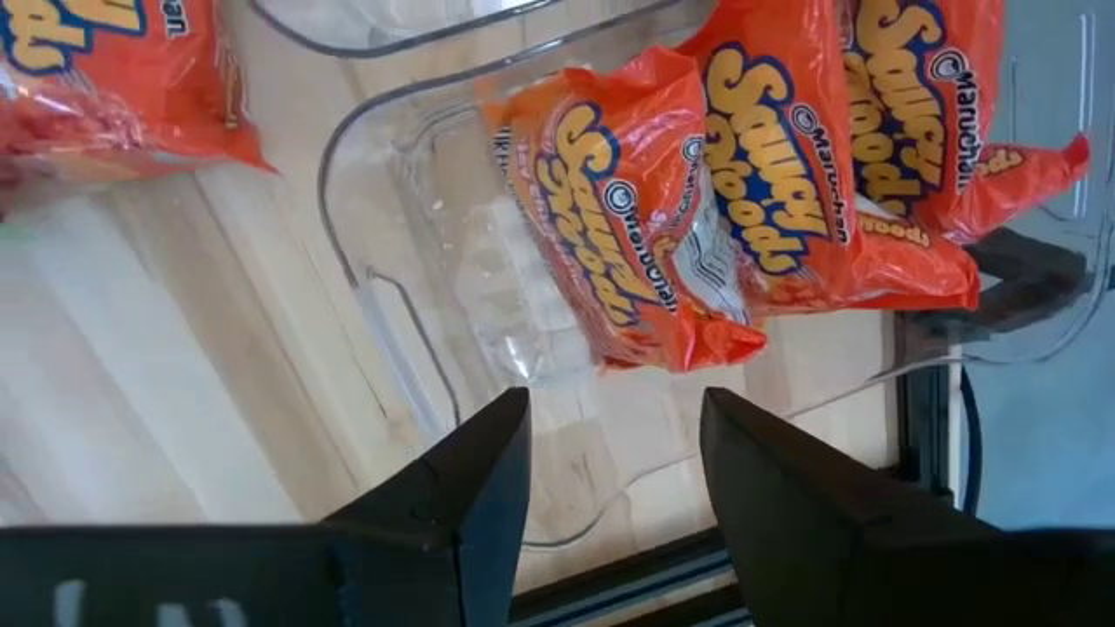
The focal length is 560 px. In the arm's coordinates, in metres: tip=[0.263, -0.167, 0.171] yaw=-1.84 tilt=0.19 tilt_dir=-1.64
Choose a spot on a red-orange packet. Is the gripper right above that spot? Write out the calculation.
Red-orange packet: at (598, 133)
Where the gripper would land: (519, 240)
Error right in the picture ≈ 0.014 m
Error up in the picture ≈ 0.051 m
Picture right, in the arm's axes = (cos(yaw), sin(yaw)) = (cos(-1.84), sin(-1.84)) = (-0.266, -0.964)
Picture up, in the arm's axes = (-sin(yaw), cos(yaw)) = (0.964, -0.266)
Move = error right · picture right + error up · picture up = 0.014 · (-0.266, -0.964) + 0.051 · (0.964, -0.266) = (0.045, -0.027) m
New position = tip + move = (0.263, -0.167) + (0.045, -0.027) = (0.308, -0.194) m
Distance to move = √(0.045² + (-0.027)²) = 0.052 m
Lined up (within 0.02 m)? 0.052 ≥ 0.02, so no
